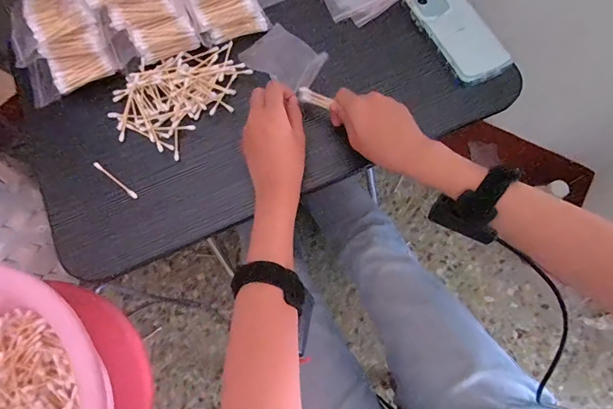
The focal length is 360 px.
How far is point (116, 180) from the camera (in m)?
0.403
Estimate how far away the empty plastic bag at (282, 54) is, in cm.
43.2
